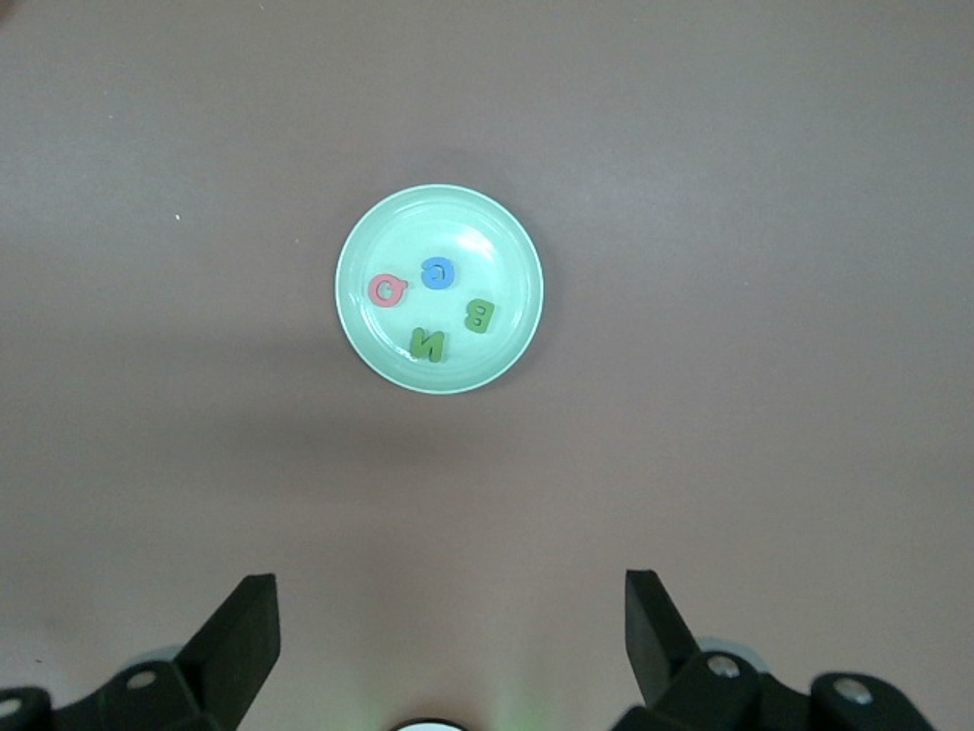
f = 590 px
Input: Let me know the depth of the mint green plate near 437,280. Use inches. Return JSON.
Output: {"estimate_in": 22.7}
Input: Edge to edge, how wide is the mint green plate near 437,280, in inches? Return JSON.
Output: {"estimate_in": 7.7}
